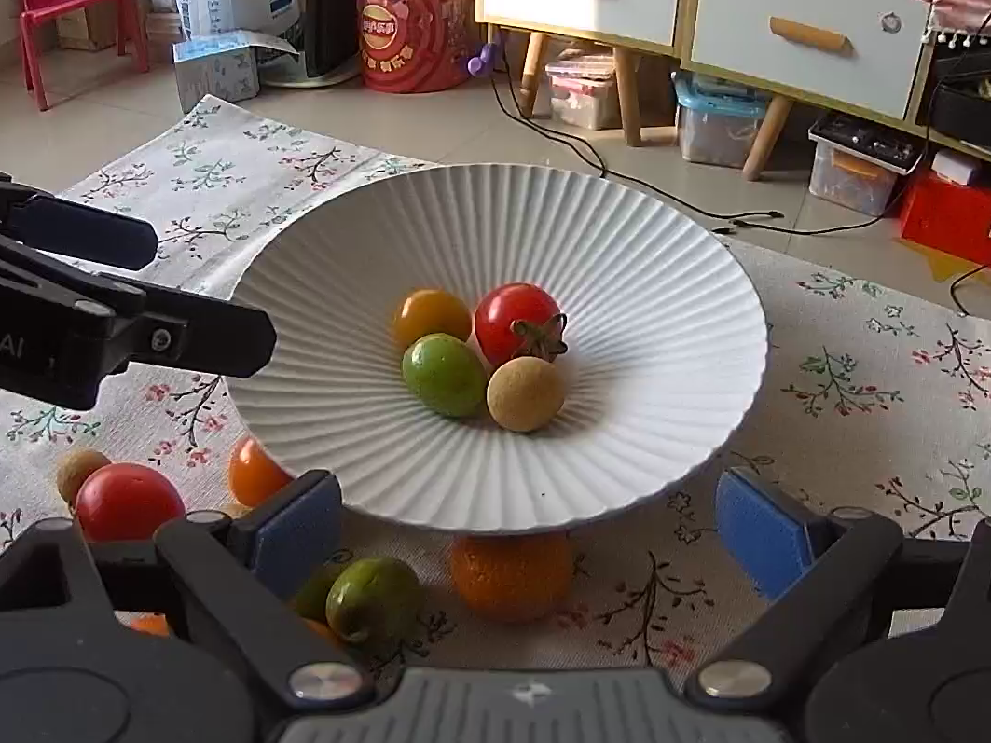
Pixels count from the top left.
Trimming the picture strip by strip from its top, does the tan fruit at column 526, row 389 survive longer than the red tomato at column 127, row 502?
no
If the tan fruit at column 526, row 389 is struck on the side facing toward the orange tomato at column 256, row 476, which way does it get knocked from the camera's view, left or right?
right
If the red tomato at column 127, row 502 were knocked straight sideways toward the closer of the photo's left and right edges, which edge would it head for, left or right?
left
